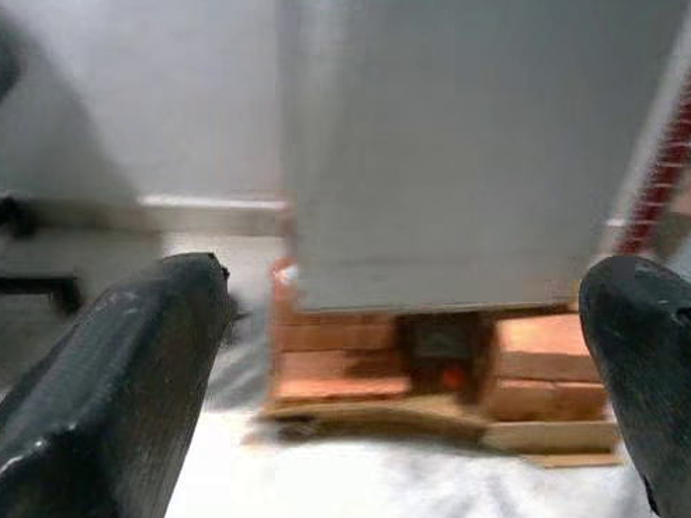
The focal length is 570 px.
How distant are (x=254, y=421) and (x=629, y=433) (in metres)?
0.911

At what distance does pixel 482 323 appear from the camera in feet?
3.130

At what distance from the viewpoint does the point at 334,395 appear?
0.907 meters

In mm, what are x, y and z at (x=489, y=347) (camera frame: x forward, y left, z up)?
(897, -231, -142)

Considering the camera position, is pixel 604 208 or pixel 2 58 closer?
pixel 604 208

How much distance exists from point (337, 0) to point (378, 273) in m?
0.367

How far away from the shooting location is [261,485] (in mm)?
859

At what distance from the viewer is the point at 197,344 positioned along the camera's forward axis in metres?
0.085

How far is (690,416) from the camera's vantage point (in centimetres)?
6.9

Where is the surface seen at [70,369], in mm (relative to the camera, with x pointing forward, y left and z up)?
(64, 30, -12)

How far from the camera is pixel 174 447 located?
0.260 feet

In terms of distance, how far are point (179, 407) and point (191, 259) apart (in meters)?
0.026

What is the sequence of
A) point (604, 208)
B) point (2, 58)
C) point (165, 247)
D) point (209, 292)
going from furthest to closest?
1. point (165, 247)
2. point (2, 58)
3. point (604, 208)
4. point (209, 292)

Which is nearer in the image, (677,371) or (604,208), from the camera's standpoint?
(677,371)

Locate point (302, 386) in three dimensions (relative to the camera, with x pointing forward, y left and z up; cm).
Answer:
(91.6, 6.9, -20.7)

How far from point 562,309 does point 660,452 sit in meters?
0.863

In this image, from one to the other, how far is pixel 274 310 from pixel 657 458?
851mm

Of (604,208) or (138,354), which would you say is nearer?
(138,354)

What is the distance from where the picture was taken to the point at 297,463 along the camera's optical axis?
886 mm

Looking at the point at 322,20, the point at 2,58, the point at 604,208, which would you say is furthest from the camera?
the point at 2,58

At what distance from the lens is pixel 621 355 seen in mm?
85

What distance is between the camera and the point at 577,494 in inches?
33.55

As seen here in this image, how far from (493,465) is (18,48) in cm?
113.4
